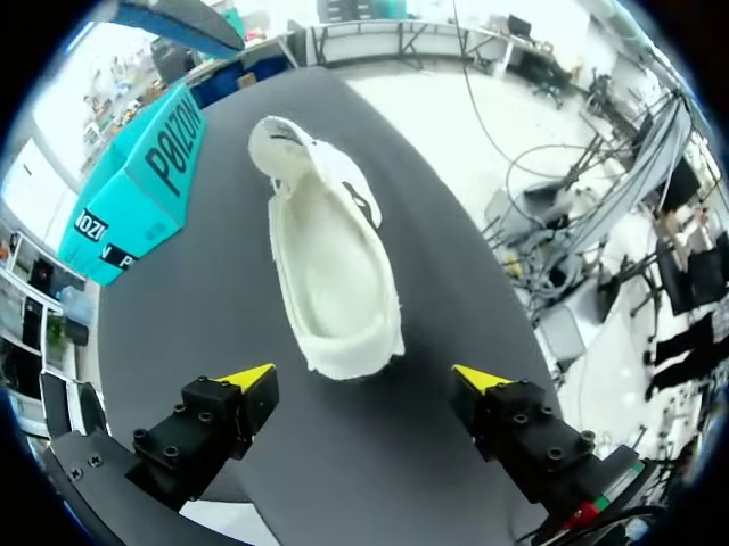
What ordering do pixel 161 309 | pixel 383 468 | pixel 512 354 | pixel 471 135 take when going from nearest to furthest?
pixel 383 468, pixel 512 354, pixel 161 309, pixel 471 135

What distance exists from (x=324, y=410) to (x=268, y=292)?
14.1cm

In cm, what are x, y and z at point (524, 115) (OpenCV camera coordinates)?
(170.5, -175.8, 170.0)

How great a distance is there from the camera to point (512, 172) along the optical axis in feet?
4.450

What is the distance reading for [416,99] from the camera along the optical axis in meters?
1.733

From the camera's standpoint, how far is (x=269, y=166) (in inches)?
6.03

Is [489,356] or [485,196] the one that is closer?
[489,356]

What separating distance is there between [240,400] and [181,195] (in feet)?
1.346

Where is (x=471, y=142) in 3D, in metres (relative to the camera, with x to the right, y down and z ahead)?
(0.795, -1.028, 1.476)

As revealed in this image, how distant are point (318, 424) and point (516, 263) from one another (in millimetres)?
1027

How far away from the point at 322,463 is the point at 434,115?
2.208m

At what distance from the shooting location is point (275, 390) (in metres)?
0.099

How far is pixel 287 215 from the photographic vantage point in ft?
0.598

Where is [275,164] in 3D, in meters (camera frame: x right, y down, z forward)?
(-0.067, -0.085, 0.155)

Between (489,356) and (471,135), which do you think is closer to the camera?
(489,356)

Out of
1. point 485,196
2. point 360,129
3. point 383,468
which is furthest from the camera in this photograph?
point 485,196

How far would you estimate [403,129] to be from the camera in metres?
1.547

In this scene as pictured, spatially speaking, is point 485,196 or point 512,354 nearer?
point 512,354

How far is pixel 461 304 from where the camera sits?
0.789ft

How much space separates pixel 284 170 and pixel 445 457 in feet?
0.981

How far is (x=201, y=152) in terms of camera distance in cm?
38.6

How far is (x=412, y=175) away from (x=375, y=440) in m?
0.329

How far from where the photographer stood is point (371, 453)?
0.621 ft
